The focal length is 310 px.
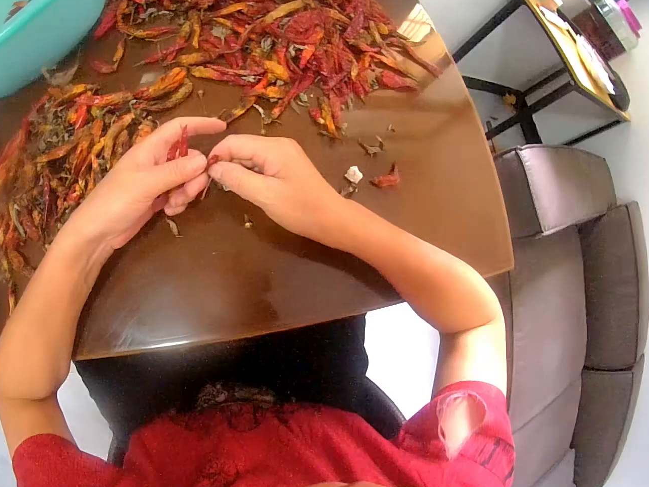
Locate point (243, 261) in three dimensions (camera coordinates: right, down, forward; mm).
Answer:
(-85, 18, 319)

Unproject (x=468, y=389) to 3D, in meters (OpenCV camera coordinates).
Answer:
(0.147, 0.138, 0.256)

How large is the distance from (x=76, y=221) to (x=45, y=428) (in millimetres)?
212

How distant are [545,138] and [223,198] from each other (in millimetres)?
2041

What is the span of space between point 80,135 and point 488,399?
0.500 metres

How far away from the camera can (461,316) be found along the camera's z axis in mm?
308

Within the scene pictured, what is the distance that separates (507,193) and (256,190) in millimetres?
827

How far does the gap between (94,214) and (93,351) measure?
170 millimetres

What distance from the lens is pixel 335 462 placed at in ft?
0.781

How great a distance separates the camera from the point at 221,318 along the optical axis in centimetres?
31.0

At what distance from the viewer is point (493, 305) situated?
31.5cm

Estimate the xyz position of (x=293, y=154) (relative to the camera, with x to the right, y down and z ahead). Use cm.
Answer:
(-2.3, -7.2, 24.1)

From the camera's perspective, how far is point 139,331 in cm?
27.2

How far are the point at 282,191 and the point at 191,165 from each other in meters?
0.077

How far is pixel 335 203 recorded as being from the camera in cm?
25.8

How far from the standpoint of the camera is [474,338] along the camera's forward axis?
0.302m

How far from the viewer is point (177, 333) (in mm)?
290

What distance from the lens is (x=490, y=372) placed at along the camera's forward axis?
0.276 meters
